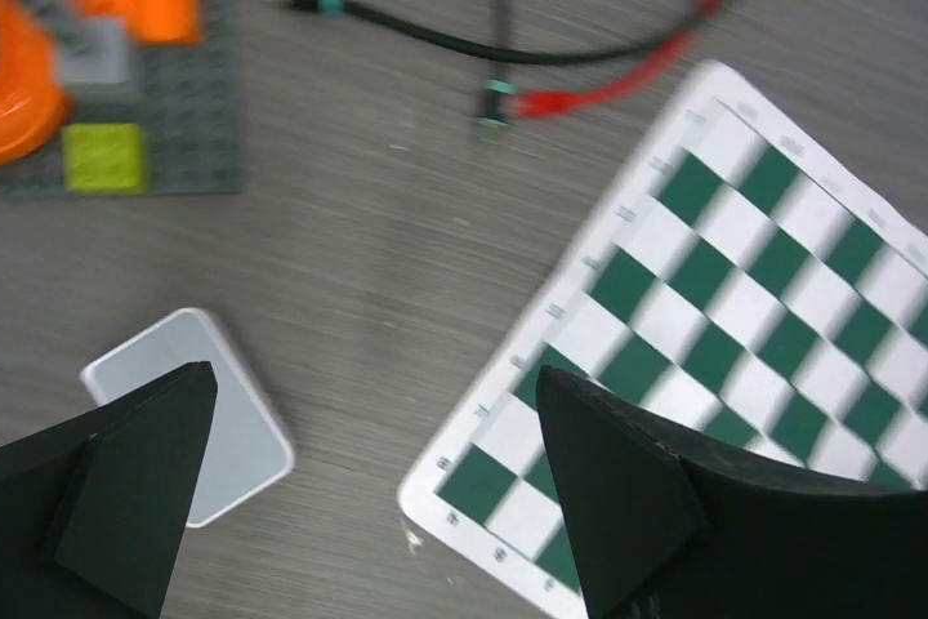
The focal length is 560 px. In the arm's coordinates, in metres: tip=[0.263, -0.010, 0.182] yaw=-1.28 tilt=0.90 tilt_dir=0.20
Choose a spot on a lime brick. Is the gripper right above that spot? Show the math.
Lime brick: at (105, 157)
Spot straight below the gripper: (344, 349)
Offset right in the image ≈ -0.123 m
Offset up in the image ≈ 0.098 m
Image right, in the arm's axes = (cos(yaw), sin(yaw)) = (cos(-1.28), sin(-1.28)) = (0.287, -0.958)
Image up, in the arm's axes = (-sin(yaw), cos(yaw)) = (0.958, 0.287)
Move = offset right * image right + offset up * image up = -0.123 * (0.287, -0.958) + 0.098 * (0.958, 0.287) = (0.059, 0.146) m
Target = tip + move = (0.263, -0.010) + (0.059, 0.146) = (0.322, 0.136) m
Length of the move = sqrt(0.059^2 + 0.146^2) = 0.157 m
Lined up (within 0.02 m)? 0.157 >= 0.02, so no
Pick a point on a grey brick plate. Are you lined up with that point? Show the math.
Grey brick plate: at (173, 142)
Spot straight below the gripper: (344, 349)
Offset right in the image ≈ -0.094 m
Offset up in the image ≈ 0.114 m
Image right, in the arm's axes = (cos(yaw), sin(yaw)) = (cos(-1.28), sin(-1.28)) = (0.287, -0.958)
Image up, in the arm's axes = (-sin(yaw), cos(yaw)) = (0.958, 0.287)
Move = offset right * image right + offset up * image up = -0.094 * (0.287, -0.958) + 0.114 * (0.958, 0.287) = (0.082, 0.123) m
Target = tip + move = (0.263, -0.010) + (0.082, 0.123) = (0.345, 0.113) m
Length of the move = sqrt(0.082^2 + 0.123^2) = 0.148 m
Lined up (within 0.02 m)? 0.148 >= 0.02, so no
